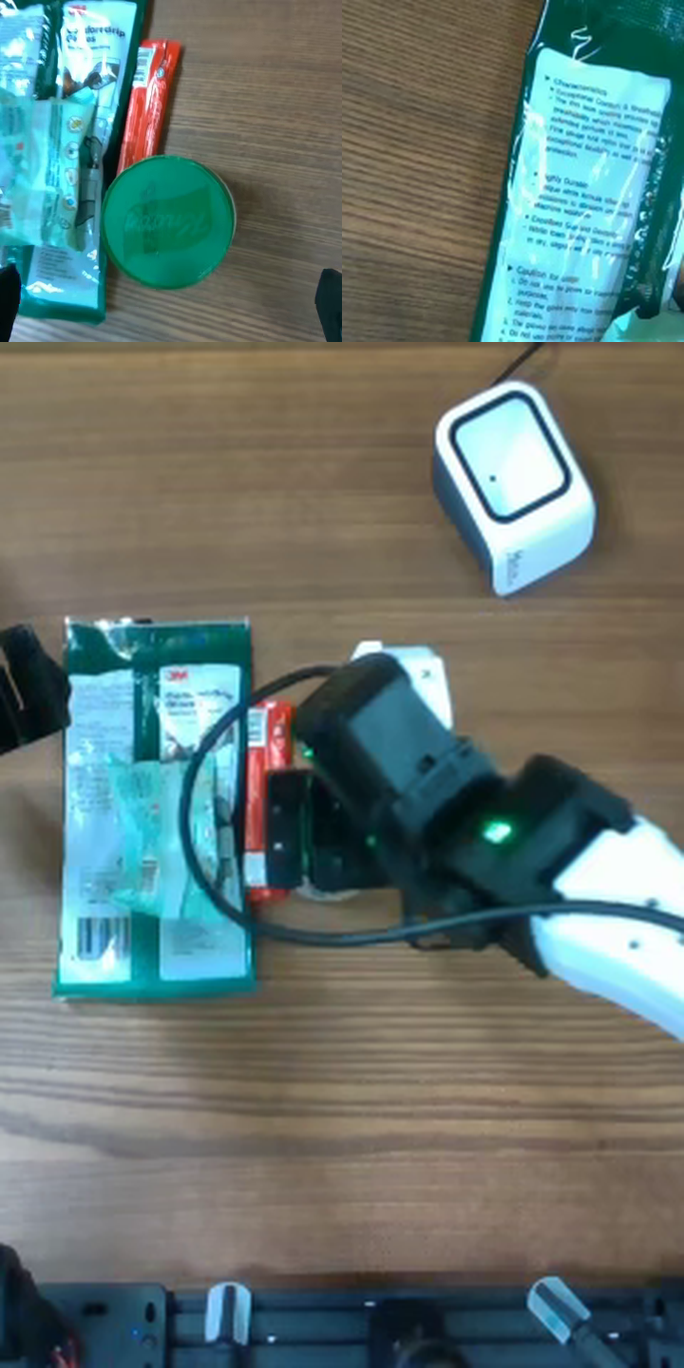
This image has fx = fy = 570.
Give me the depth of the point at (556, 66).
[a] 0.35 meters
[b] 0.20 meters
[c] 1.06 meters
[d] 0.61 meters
[b]
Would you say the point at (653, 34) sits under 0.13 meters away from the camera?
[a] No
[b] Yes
[a]
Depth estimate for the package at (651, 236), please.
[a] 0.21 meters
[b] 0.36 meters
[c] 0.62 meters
[a]
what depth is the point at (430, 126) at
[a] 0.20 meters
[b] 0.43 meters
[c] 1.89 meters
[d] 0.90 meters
[a]
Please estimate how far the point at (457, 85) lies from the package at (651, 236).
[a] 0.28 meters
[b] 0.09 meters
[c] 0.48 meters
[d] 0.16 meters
[b]
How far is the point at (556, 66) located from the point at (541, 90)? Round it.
0.01 meters
